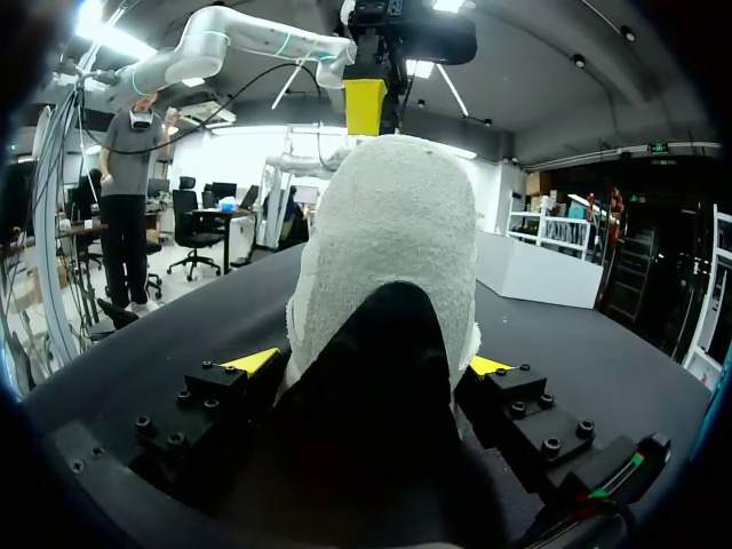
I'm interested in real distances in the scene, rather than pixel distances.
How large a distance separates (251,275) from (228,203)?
5.611 feet

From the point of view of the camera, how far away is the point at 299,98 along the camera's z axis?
3.941m

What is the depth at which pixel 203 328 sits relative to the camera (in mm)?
146

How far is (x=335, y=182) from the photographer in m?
0.078

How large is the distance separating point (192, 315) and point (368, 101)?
20.7cm

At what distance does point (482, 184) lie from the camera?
4.419m

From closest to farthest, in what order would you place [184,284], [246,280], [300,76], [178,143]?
[246,280]
[184,284]
[300,76]
[178,143]

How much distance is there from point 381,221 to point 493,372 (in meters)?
0.069

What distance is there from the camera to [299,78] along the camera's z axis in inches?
128.26

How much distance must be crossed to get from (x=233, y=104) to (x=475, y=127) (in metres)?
5.221

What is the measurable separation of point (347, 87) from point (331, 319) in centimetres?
13.7

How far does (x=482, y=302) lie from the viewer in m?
0.323

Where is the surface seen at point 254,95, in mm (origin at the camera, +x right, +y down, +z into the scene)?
(-2359, -3638, 3661)

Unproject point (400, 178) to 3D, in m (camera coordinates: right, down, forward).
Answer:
(0.011, -0.029, 0.073)

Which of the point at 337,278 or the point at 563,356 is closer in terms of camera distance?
the point at 337,278

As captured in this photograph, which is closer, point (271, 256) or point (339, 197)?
point (339, 197)

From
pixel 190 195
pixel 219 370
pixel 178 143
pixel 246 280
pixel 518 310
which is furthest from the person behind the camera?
pixel 178 143

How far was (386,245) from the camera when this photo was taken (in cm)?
7.2

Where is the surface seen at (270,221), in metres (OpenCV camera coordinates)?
(-0.868, -0.435, 2.014)

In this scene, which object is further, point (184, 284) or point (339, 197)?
point (184, 284)

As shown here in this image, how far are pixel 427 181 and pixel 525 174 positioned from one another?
5746 millimetres

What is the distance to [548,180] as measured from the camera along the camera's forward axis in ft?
11.589

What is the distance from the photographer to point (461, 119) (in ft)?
13.280
